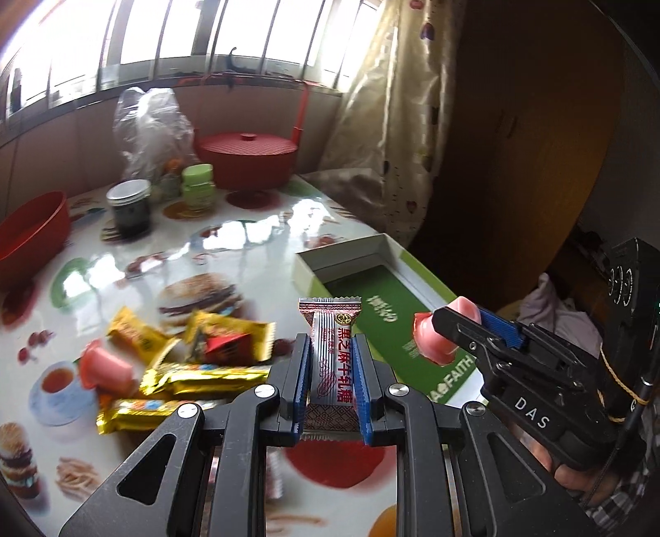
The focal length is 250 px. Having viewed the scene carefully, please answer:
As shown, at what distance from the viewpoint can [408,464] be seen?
4.8 cm

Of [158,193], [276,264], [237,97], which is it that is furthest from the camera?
[237,97]

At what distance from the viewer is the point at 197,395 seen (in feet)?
0.52

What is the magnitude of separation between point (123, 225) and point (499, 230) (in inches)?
42.32

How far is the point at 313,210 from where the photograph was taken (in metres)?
0.43

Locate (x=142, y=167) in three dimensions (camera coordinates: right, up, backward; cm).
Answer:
(-30.9, 18.2, -30.9)

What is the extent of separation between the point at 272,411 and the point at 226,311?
0.610ft

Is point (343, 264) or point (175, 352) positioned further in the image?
point (343, 264)

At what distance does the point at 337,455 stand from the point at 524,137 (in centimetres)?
101.4

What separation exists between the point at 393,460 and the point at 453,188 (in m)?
0.95

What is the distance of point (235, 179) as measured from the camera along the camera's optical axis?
41.9 centimetres

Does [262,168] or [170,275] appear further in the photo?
[262,168]

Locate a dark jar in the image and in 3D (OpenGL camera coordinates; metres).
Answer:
(129, 209), at (-0.279, 0.096, -0.267)

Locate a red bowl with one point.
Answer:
[33, 236]

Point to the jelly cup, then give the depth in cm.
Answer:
(429, 341), 16.4 cm

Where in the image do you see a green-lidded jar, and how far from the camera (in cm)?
(198, 186), 33.9 cm

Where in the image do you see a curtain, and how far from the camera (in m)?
(396, 124), 0.608 m

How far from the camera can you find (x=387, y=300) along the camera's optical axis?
297 millimetres

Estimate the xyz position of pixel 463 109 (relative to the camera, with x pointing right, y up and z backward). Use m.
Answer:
(0.490, 0.602, -0.666)

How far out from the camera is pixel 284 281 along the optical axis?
28.8cm

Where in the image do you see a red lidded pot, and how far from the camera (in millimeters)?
(248, 159), 400 millimeters

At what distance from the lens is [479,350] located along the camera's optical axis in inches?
4.73

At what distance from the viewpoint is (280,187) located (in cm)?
47.8
